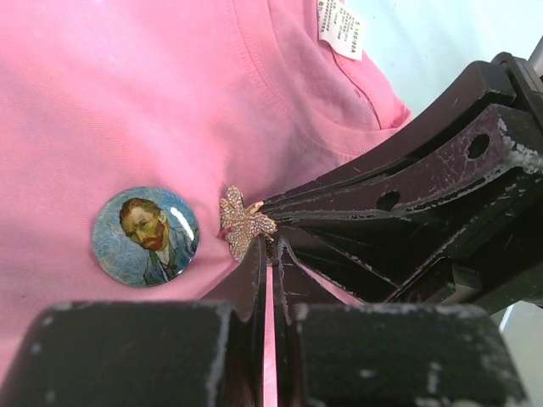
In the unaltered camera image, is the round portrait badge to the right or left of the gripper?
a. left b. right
a
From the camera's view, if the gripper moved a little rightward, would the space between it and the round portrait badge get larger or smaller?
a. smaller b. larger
b
